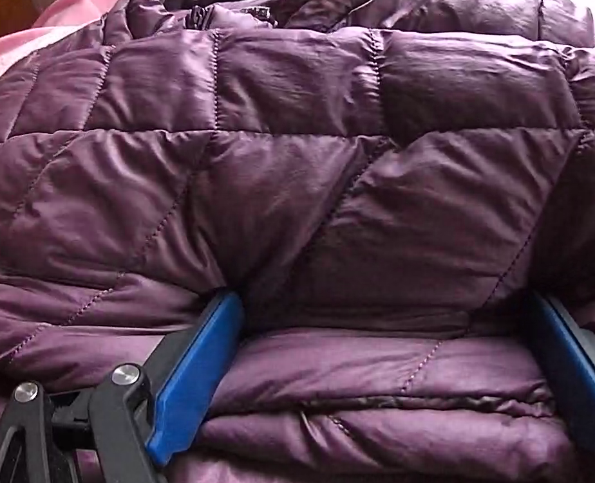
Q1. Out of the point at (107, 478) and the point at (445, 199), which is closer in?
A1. the point at (107, 478)

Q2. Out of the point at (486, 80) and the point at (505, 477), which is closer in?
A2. the point at (505, 477)

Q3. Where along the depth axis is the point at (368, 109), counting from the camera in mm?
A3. ~96 millimeters

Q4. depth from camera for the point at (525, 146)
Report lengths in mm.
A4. ~82 millimeters

